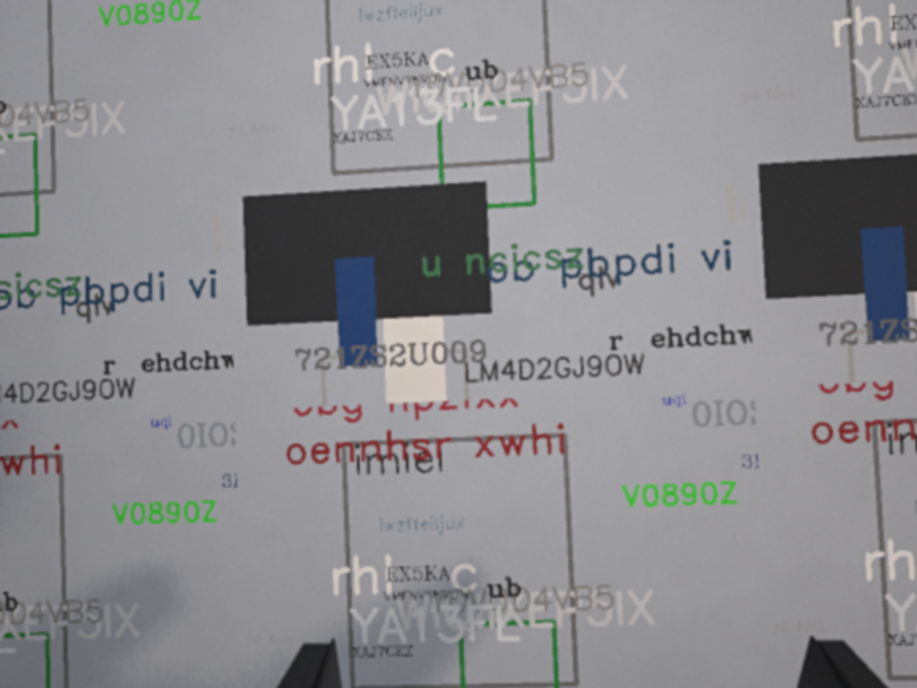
> Along the direction of approach, how far does the spot at pixel (908, 493) lie ahead of the tips? Tell me briefly.
About 8.6 centimeters along the axis.
> Along the approach direction, how far is the spot at pixel (114, 123) past the fingertips? Answer in a sentence.
It's 15.8 centimeters.
> To point my fingers straight at the spot at pixel (114, 123), up or down in my image? Answer in a sentence.
Move up in the image.
> how far to the spot at pixel (862, 141) from gripper tips in each direction
Answer in a sentence.
The fingertips need to go 11.3 centimeters right, 9.6 centimeters up and 13.8 centimeters forward.
> Give the lateral move that would center the gripper on the spot at pixel (908, 493). Tell me briefly.
Maybe 12.7 centimeters right.
